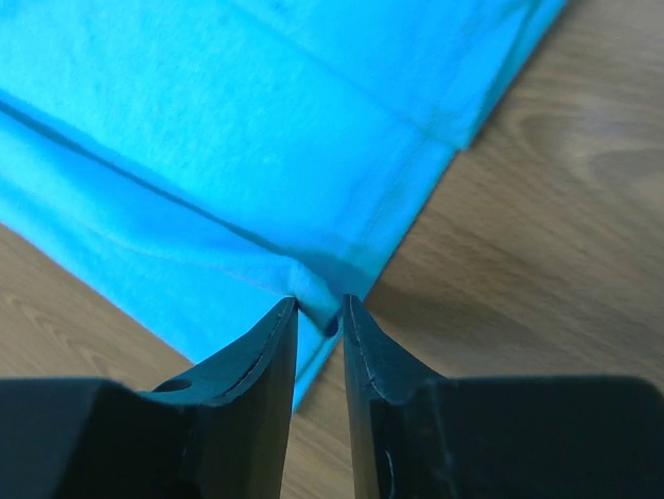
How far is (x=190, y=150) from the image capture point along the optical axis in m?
0.169

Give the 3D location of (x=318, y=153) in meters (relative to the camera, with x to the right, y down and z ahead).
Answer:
(-0.005, -0.034, 0.148)

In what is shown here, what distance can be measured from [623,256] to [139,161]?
0.603 ft

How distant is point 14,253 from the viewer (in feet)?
0.807

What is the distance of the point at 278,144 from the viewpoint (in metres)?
0.153

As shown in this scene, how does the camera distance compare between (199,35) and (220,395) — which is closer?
(220,395)

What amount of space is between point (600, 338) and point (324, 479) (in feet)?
0.477

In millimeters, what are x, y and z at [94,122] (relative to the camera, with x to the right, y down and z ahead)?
(-104, -55, 183)

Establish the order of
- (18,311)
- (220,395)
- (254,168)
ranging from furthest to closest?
(18,311), (254,168), (220,395)

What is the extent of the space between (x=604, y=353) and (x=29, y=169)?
0.249 m

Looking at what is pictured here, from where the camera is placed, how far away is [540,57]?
114 mm

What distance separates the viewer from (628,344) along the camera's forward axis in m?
0.131

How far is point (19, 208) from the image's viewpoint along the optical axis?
213 mm

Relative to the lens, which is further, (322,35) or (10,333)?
(10,333)

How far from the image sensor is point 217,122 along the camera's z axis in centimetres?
15.9

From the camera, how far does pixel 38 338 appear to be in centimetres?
26.8

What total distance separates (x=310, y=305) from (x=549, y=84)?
4.20 inches

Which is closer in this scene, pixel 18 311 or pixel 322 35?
pixel 322 35

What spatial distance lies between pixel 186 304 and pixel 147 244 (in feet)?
0.112

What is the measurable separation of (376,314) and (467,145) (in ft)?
0.234

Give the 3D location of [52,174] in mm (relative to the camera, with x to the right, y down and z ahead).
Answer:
(-128, -34, 191)

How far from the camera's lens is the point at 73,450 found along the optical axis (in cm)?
3.3

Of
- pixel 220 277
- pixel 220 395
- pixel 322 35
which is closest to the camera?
pixel 220 395
